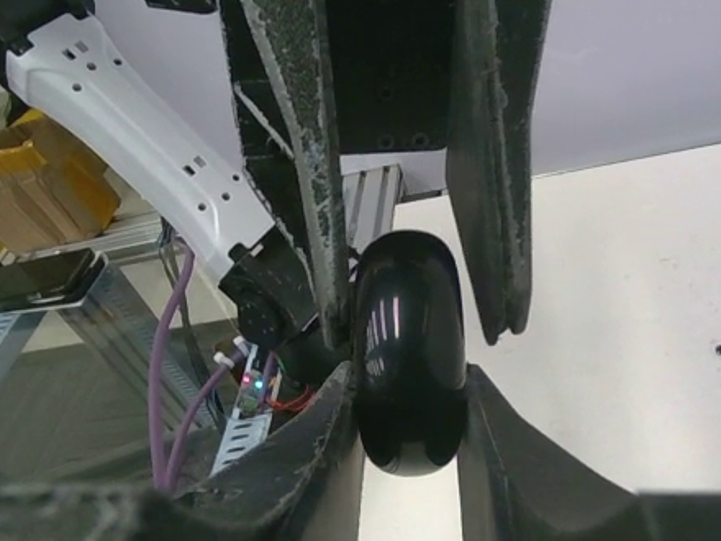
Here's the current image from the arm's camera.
### distance camera the point at column 703, row 48
638 mm

### Figure out the depth difference between the point at column 261, row 297 and the closer point at column 412, row 400
349 mm

### Find the distance between the point at column 464, row 30 and the camera.
137 mm

### Need to know how much deeper the point at column 477, row 328 is than the point at column 279, row 481.
451 mm

### From where this photo was taken, how far away is the point at column 92, row 243?
862 mm

